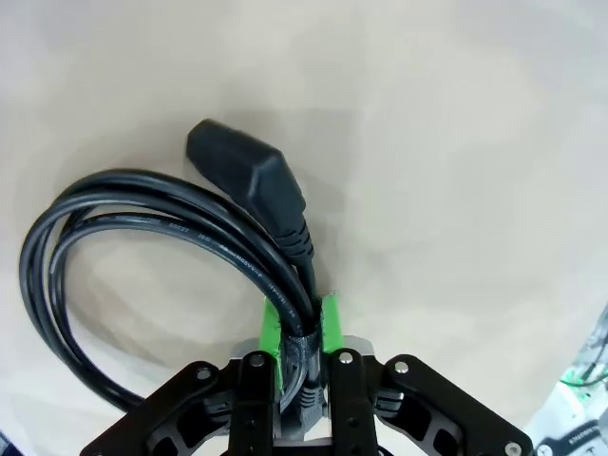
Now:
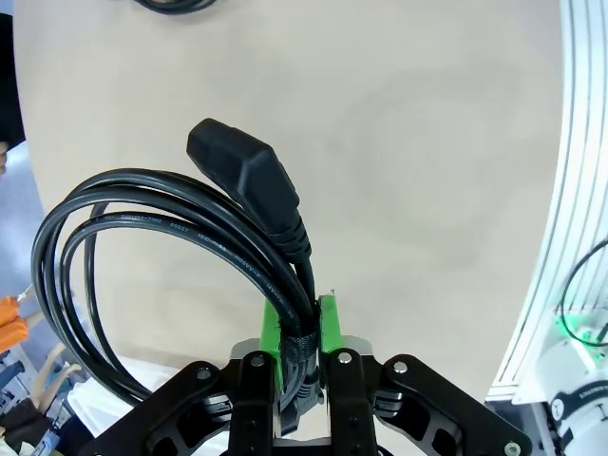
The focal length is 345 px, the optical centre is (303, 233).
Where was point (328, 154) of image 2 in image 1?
[335, 255]
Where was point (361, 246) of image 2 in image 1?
hidden
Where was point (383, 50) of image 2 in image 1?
[464, 60]
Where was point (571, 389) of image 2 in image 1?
[559, 435]
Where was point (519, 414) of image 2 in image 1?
hidden
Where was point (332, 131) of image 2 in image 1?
[347, 213]
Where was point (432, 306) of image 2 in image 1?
hidden
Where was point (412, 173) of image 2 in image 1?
[471, 278]
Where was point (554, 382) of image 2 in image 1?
[538, 427]
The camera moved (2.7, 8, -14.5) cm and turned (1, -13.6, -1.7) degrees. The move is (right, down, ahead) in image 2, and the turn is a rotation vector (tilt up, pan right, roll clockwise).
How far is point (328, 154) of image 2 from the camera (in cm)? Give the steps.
Same point in image 1: (335, 255)
Lens distortion: small
Corrected for the turn = (335, 255) rotated by (-1, 13.6, 1.7) degrees = (420, 265)
Parallax in y = 265 - 154 = 111 px
Pixels from centre = 265 - 233 = 32 px
Depth = (focal length · move down - pixels from centre · move ahead) / parallax = (345 · 8 - 32 · (-14.5)) / 111 = (2760 - (-464)) / 111 = 3224 / 111 = 29.0 cm
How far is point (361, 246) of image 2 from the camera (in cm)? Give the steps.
Same point in image 1: hidden, so can't triangulate
Depth ≈ 31.9 cm
